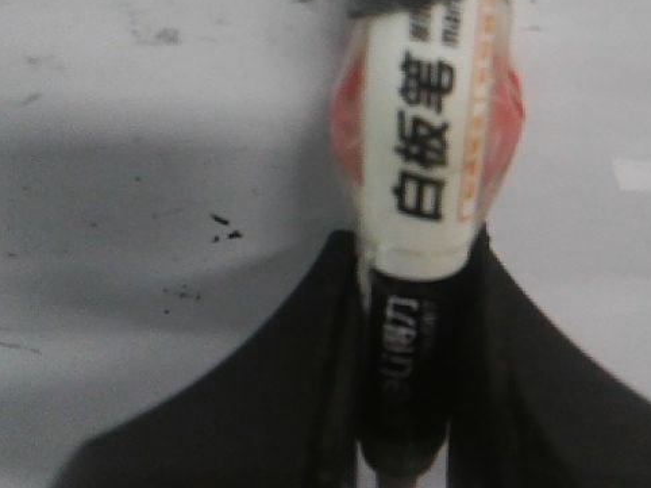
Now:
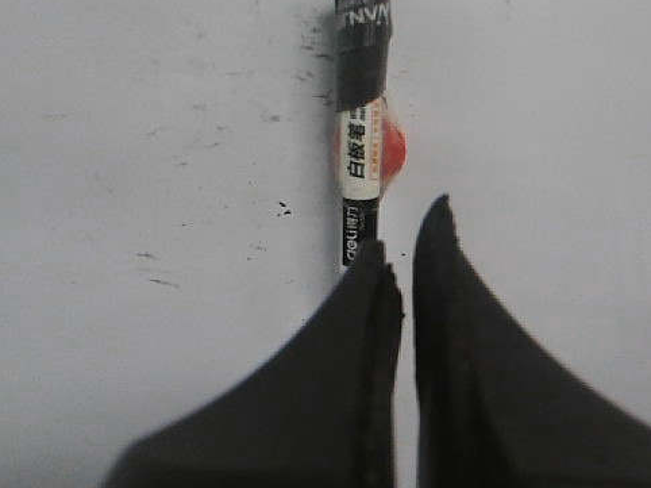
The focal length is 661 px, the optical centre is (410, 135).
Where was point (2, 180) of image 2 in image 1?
out of view
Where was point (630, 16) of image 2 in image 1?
out of view
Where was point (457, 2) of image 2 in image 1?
out of view
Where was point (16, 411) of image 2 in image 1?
out of view
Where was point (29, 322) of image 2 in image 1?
out of view
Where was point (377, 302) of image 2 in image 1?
on the gripper
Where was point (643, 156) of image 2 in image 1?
out of view
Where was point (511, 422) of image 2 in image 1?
on the gripper
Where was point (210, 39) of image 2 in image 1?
out of view
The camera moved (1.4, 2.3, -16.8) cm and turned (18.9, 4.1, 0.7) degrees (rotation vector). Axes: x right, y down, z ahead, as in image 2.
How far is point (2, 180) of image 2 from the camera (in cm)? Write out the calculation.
Same point in image 1: out of view, so can't triangulate
Depth ≈ 26.9 cm
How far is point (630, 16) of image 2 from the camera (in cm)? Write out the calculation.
Same point in image 1: out of view, so can't triangulate
Depth ≈ 26.8 cm
